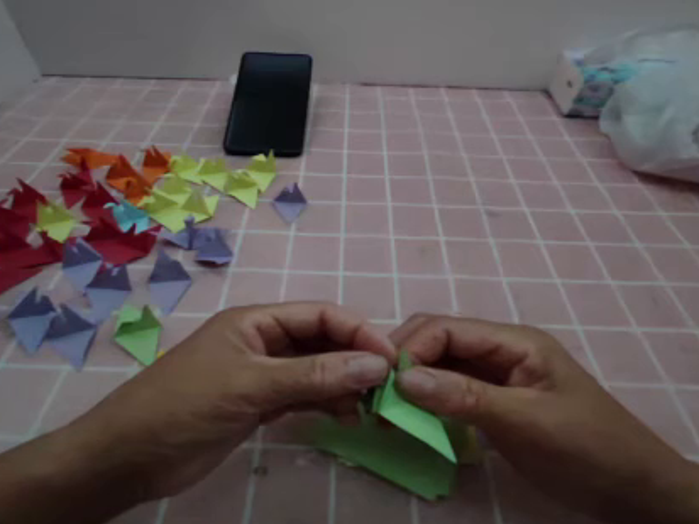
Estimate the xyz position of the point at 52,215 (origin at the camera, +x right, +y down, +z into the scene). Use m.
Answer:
(-0.242, -0.050, 0.424)

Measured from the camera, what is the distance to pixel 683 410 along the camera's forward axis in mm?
340

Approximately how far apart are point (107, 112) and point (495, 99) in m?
0.452

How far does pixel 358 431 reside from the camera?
0.308m

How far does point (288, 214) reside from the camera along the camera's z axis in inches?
17.24

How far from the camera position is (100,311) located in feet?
1.187

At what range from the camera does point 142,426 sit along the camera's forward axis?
8.14 inches

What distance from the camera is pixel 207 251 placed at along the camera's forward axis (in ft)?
1.292

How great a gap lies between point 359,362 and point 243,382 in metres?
0.048

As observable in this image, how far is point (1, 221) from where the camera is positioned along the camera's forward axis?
40.6cm

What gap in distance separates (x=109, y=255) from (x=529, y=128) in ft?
1.479

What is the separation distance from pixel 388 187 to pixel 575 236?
0.165 metres

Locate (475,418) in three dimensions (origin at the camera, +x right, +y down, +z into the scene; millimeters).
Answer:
(50, 79, 231)

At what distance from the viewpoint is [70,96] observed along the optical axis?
57.4cm

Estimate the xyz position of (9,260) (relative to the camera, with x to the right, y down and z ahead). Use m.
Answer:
(-0.248, -0.002, 0.388)

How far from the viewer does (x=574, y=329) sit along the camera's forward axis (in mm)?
372
